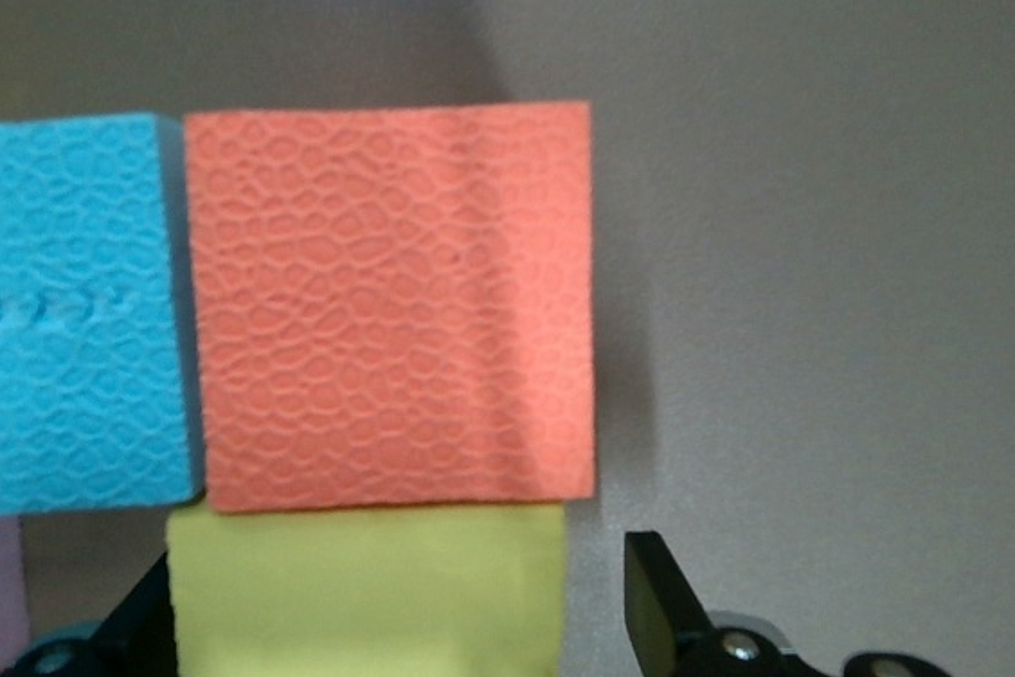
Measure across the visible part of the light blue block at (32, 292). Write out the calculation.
Actual span ≈ 5.8 cm
Edges: (22, 122), (46, 510)
Span in pixels = √((46 - 22)² + (510 - 122)²) = 389 px
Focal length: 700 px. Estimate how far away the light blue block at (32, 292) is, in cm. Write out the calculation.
Depth = focal length · actual span / span in pixels = 700 · 5.8 / 389 = 10.4 cm
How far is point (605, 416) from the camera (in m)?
0.170
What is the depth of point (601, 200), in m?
0.166
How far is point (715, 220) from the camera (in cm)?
16.7
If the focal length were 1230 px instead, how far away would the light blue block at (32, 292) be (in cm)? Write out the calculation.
Depth = focal length · actual span / span in pixels = 1230 · 5.8 / 389 = 18.3 cm
